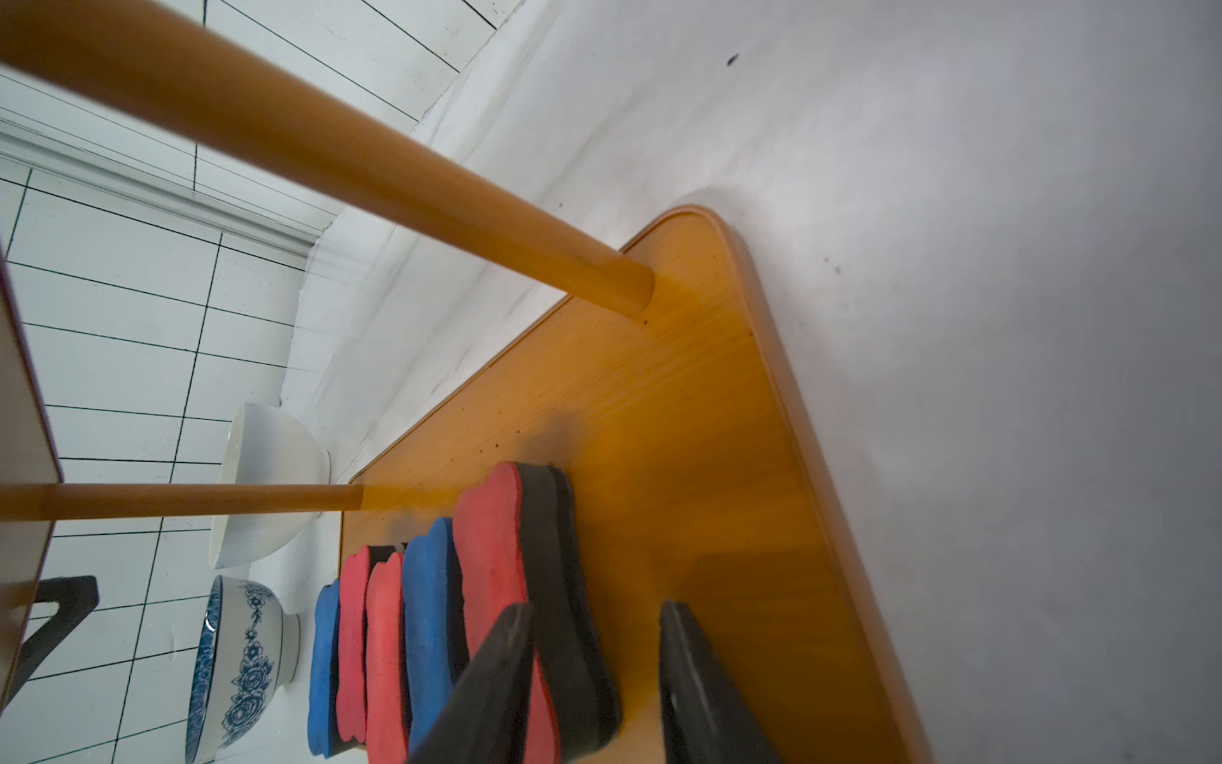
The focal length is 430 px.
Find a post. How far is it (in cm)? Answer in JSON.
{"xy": [121, 51], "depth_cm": 5.7}
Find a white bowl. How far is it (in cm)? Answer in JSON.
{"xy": [248, 635], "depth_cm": 31.1}
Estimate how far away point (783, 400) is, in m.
0.09
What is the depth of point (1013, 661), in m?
0.07
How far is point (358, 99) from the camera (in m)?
0.36
